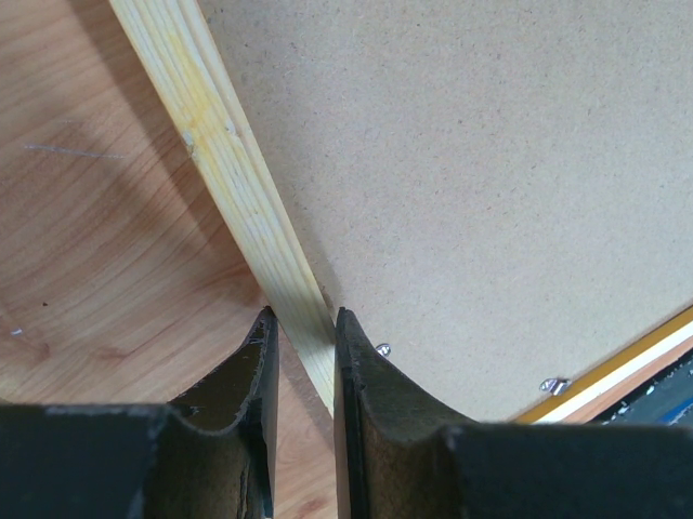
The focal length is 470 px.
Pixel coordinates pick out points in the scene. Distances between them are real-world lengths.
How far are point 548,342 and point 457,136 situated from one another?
129 millimetres

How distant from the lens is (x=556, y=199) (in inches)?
7.17

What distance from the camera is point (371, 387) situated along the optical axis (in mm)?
85

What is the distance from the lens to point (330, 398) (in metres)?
0.161

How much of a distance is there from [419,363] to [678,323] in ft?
0.564

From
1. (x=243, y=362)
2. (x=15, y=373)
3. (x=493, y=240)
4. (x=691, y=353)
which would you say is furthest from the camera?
(x=691, y=353)

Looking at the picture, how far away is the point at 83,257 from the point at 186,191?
1.27 inches

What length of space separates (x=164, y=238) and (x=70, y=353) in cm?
4.5

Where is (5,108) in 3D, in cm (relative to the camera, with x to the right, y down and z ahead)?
(-7.4, -3.3, 9.5)

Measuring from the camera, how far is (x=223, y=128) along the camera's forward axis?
0.106 metres

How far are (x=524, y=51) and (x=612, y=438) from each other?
13.6 centimetres

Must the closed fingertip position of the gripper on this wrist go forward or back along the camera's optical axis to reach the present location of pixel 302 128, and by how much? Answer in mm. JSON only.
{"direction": "back", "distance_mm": 23}

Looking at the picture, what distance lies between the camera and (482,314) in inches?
7.78

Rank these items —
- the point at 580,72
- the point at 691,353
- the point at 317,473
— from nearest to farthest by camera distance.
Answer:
the point at 580,72 → the point at 317,473 → the point at 691,353

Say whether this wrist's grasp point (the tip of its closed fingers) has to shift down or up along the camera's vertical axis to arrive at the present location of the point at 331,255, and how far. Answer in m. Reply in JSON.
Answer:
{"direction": "up", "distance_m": 0.020}

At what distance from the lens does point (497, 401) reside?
0.238 metres

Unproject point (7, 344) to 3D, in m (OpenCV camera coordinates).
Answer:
(-0.093, 0.023, 0.120)

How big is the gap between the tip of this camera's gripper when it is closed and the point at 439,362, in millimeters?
78

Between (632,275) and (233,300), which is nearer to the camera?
(233,300)

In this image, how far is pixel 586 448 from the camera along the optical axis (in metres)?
0.034

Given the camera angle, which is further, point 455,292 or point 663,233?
point 663,233

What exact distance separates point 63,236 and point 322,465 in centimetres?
15.6

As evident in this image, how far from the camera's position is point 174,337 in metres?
0.144

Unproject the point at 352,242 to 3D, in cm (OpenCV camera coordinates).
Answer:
(0.2, -0.5, 15.2)

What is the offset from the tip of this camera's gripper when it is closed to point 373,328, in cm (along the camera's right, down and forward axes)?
(2.2, 0.7, 2.5)

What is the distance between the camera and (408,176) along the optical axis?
14.8 cm

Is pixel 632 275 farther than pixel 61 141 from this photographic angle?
Yes
